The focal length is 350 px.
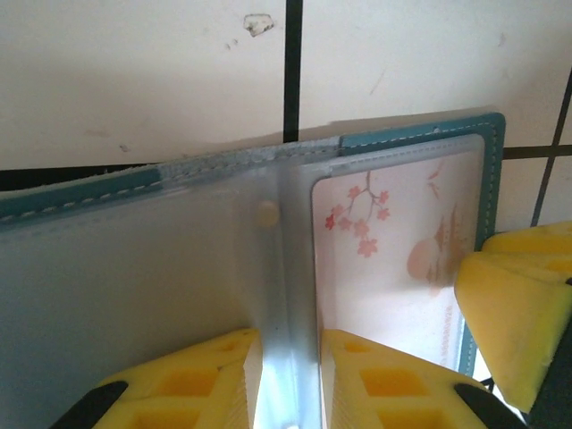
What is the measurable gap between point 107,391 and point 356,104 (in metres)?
0.080

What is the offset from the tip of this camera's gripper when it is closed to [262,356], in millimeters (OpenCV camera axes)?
(-7, 4, 2)

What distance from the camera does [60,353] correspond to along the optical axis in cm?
7.7

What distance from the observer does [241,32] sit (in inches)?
2.86

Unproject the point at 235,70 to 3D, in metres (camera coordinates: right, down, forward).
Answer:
(-0.010, -0.031, 0.075)

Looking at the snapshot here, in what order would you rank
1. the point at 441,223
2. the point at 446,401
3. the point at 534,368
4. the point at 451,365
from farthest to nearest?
the point at 451,365 > the point at 441,223 > the point at 534,368 > the point at 446,401

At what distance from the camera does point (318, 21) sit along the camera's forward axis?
7.8cm

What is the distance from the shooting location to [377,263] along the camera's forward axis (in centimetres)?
10.4

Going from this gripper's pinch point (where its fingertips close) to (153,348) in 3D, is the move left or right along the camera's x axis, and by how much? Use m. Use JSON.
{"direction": "left", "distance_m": 0.033}

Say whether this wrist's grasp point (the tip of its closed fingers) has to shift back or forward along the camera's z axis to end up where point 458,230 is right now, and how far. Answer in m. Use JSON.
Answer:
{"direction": "forward", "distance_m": 0.020}

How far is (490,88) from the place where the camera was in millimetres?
102

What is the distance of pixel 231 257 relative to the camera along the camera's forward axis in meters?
0.085

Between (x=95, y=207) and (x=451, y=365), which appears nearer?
(x=95, y=207)

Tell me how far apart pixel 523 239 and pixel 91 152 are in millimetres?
121

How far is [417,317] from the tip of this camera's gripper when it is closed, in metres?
0.050

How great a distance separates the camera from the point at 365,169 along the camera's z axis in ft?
0.303

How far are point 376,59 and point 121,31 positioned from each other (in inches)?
2.24

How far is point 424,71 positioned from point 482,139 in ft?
0.101

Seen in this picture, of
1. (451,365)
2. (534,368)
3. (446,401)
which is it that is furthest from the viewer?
(451,365)

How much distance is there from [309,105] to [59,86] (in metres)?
0.051

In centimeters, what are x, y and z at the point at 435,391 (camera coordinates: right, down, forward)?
(2.6, 3.0, 6.1)

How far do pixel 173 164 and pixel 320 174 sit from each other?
3.5cm

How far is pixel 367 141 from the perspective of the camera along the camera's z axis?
9.1 centimetres

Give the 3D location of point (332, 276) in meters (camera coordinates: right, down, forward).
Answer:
(0.013, 0.017, 0.098)

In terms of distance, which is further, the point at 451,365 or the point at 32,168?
the point at 451,365

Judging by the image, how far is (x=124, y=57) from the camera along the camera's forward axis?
0.218 ft
